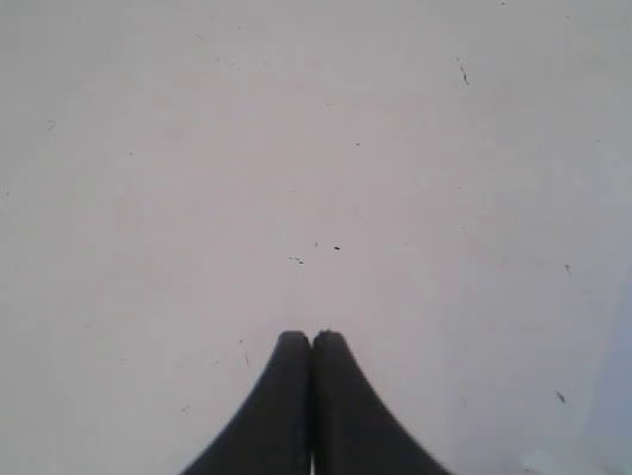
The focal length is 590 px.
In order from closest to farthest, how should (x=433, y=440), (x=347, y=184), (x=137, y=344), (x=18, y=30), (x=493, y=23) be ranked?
(x=433, y=440)
(x=137, y=344)
(x=347, y=184)
(x=493, y=23)
(x=18, y=30)

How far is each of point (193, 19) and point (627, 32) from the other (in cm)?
39.6

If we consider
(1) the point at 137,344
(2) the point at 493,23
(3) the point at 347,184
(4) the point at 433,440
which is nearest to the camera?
(4) the point at 433,440

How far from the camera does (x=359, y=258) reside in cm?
32.6

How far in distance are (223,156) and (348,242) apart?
0.418 feet

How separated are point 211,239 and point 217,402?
11.0cm

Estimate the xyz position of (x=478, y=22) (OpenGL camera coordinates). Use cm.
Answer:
(14.5, 19.1, -52.2)

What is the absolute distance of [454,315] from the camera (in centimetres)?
29.2

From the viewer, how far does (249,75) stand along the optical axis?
1.608 feet

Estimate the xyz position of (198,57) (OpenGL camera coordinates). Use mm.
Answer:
(-106, 162, -524)

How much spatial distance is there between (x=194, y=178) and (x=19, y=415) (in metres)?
0.181

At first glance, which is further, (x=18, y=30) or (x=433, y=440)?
(x=18, y=30)

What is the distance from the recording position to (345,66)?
0.486 metres

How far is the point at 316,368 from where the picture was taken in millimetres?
99

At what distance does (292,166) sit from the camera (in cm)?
39.4

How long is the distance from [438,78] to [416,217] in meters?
0.163

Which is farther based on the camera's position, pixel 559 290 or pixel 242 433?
pixel 559 290

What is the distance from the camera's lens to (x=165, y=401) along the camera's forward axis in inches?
10.67

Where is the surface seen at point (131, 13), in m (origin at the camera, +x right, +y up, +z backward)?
(-0.196, 0.238, -0.616)

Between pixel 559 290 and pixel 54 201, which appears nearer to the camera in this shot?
pixel 559 290

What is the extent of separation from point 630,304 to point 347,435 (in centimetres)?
25.3

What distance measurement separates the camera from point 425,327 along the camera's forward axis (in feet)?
0.944

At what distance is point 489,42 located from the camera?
493 millimetres
